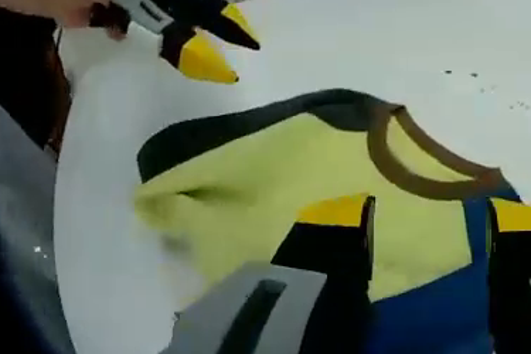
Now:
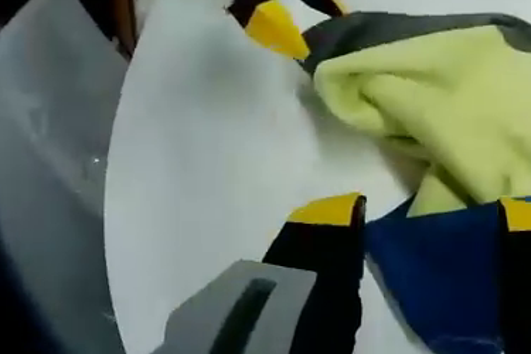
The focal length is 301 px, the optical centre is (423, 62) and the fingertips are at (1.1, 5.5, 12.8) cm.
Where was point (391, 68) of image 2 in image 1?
[197, 186]
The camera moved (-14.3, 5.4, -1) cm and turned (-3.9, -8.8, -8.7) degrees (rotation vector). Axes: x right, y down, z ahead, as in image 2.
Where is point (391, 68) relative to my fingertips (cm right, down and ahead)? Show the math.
Match in image 1: (197, 186)
Lens distortion: too large to triangulate
Estimated depth ≈ 20.4 cm
Right of the camera = (x - centre x) × depth / focal length = (391 - 423) × 20.4 / 301 = -2.2 cm
Down from the camera = (y - centre y) × depth / focal length = (68 - 62) × 20.4 / 301 = 0.4 cm
Offset = (right, down, depth) - fingertips = (-2.2, 0.4, 20.4) - (1.1, 5.5, 12.8) = (-3.3, -5.1, 7.6) cm
Between the fingers? no
